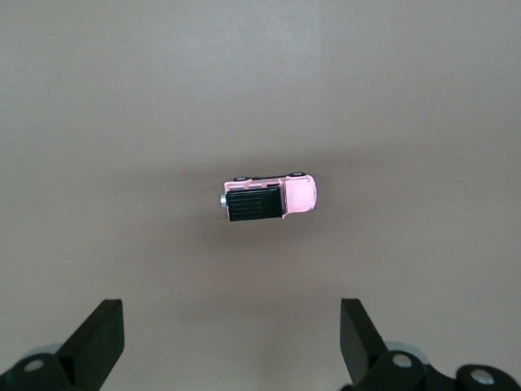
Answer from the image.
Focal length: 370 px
Question: Looking at this frame, how far are the fingertips from the pink jeep toy?
1. 0.10 metres
2. 0.29 metres
3. 0.17 metres
Answer: 2

